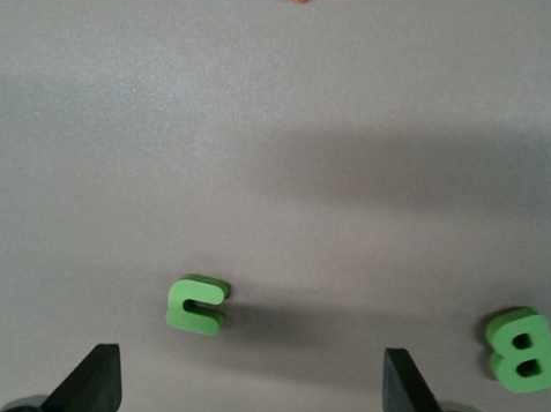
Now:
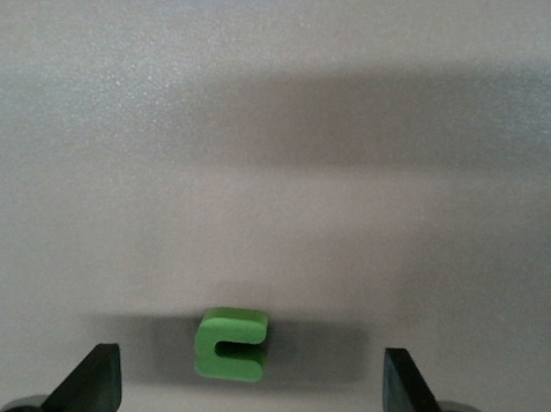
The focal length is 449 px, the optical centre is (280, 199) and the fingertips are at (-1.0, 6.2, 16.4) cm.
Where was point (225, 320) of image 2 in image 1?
[194, 282]
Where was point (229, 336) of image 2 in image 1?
[196, 295]
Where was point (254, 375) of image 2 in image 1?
[211, 330]
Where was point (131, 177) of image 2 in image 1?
[135, 162]
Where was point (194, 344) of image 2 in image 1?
[167, 299]
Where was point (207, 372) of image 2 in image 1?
[174, 323]
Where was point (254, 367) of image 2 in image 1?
[212, 323]
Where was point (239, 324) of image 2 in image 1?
[205, 287]
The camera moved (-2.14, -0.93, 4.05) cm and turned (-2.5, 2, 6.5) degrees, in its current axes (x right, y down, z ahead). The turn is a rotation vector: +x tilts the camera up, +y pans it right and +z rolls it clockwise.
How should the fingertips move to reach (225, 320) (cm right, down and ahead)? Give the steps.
Match in image 1: (194, 282)
Lens distortion: small
Corrected for the turn = (194, 282) rotated by (2.5, -2, -6.5) degrees = (187, 272)
Parallax in y = 272 − 320 = -48 px
Pixels from centre = 272 − 199 = 73 px
Depth = (focal length × move down − pixels from centre × move ahead) / parallax = (449 × (-0.93) − 73 × 4.05) / (-48) = (-417.57 − 295.65) / (-48) = -713.22 / (-48) = 14.9 cm
Right of the camera = (x − centre x) × depth / focal length = (225 − 280) × 14.9 / 449 = -1.8 cm
Down from the camera = (y − centre y) × depth / focal length = (320 − 199) × 14.9 / 449 = 4.0 cm
From the fingertips = (right, down, depth) − fingertips = (-1.8, 4.0, 14.9) − (-1.0, 6.2, 16.4) = (-0.8, -2.2, -1.5) cm
Is that point where the fingertips would close? no
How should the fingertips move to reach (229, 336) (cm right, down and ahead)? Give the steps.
Match in image 1: (196, 295)
Lens distortion: small
Corrected for the turn = (196, 295) rotated by (2.5, -2, -6.5) degrees = (191, 285)
Parallax in y = 285 − 336 = -51 px
Pixels from centre = 285 − 199 = 86 px
Depth = (focal length × move down − pixels from centre × move ahead) / parallax = (449 × (-0.93) − 86 × 4.05) / (-51) = (-417.57 − 348.3) / (-51) = -765.87 / (-51) = 15.0 cm
Right of the camera = (x − centre x) × depth / focal length = (229 − 280) × 15.0 / 449 = -1.7 cm
Down from the camera = (y − centre y) × depth / focal length = (336 − 199) × 15.0 / 449 = 4.6 cm
From the fingertips = (right, down, depth) − fingertips = (-1.7, 4.6, 15.0) − (-1.0, 6.2, 16.4) = (-0.7, -1.6, -1.4) cm
Is that point where the fingertips would close? maybe
